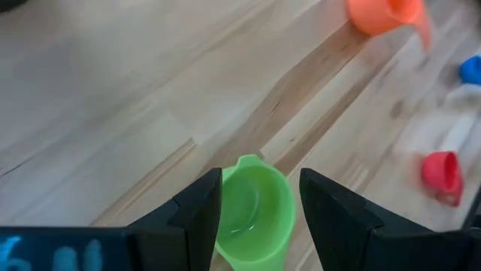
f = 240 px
Using the usual image convention with the origin at the top-left corner, which has a smaller row index: the orange cup near (378,15) or the green cup near (258,214)? Return JSON.
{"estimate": "the orange cup"}
If the green cup near (258,214) and the orange cup near (378,15) traded places, would the green cup near (258,214) then be on the right or left of the orange cup near (378,15) in the photo? Return JSON.
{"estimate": "right"}
Suppose the image is rotated 180 degrees. Which of the orange cup near (378,15) or the green cup near (258,214) would end up nearer the top edge? Return JSON.
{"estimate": "the green cup"}
In the image, which direction should the green cup near (258,214) be nudged to increase its distance from the orange cup near (378,15), right or left? Return JSON.
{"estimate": "left"}
